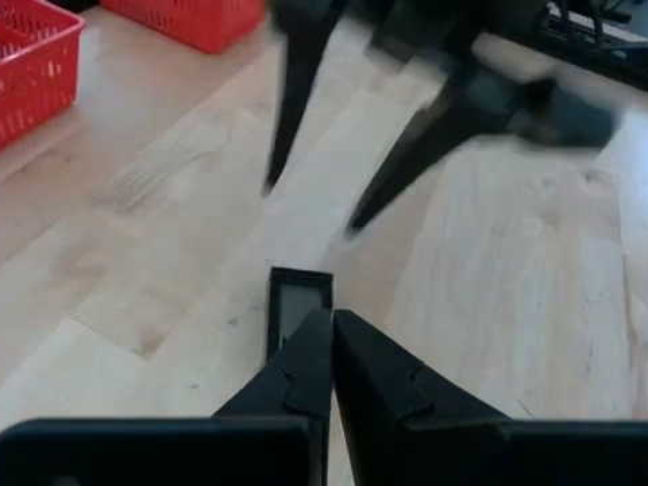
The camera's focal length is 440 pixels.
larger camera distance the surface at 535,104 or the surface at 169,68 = The surface at 169,68
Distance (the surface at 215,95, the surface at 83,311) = 20.6 cm
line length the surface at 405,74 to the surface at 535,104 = 27.1 cm
